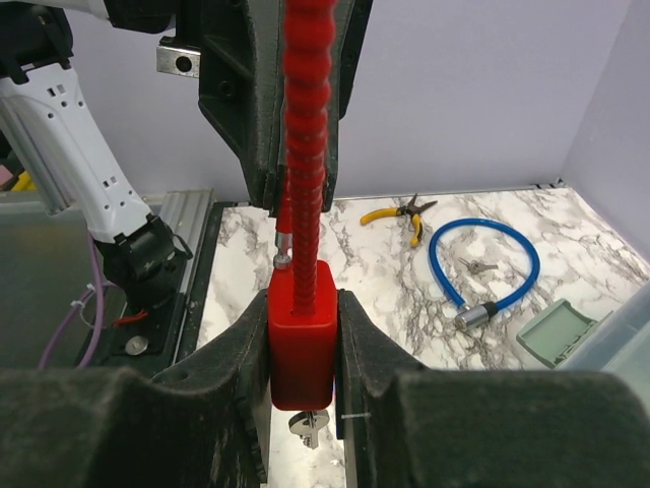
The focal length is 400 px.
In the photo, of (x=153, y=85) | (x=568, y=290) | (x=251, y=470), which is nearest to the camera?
(x=251, y=470)

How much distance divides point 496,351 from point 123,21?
529 mm

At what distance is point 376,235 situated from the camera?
70.8 cm

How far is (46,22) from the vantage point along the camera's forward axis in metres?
0.373

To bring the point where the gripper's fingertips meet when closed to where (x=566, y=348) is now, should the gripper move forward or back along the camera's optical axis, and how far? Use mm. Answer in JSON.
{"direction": "forward", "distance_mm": 263}

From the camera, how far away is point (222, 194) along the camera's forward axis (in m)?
0.836

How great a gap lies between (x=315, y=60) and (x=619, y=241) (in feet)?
2.651

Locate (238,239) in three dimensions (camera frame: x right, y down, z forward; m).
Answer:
(-0.160, -0.013, 0.710)

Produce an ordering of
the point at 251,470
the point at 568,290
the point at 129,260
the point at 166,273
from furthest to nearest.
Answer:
the point at 568,290
the point at 166,273
the point at 129,260
the point at 251,470

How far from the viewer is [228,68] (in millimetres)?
145

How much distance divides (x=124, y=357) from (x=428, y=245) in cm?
49.3

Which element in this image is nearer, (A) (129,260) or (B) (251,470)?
(B) (251,470)

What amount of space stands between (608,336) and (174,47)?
33.3 cm

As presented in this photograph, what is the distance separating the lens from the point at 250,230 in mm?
729

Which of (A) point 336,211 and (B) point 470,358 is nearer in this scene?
(B) point 470,358

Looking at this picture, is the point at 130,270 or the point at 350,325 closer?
the point at 350,325

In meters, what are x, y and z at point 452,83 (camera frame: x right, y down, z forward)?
(0.223, -0.292, 0.709)

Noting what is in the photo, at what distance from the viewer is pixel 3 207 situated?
0.785 m

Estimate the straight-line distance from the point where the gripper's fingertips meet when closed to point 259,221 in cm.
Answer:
61.4

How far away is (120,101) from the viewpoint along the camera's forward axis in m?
0.688

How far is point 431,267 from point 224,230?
0.372m

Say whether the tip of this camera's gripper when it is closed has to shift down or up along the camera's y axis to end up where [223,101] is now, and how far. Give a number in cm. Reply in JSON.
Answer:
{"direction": "up", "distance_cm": 7.4}

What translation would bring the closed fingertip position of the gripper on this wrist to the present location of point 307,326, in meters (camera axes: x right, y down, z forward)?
(0.001, 0.001, -0.048)

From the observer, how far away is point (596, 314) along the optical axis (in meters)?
0.567

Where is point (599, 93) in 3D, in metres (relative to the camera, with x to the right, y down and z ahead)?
(0.505, -0.286, 0.731)

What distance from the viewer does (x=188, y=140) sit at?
749mm

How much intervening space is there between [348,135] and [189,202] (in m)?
0.341
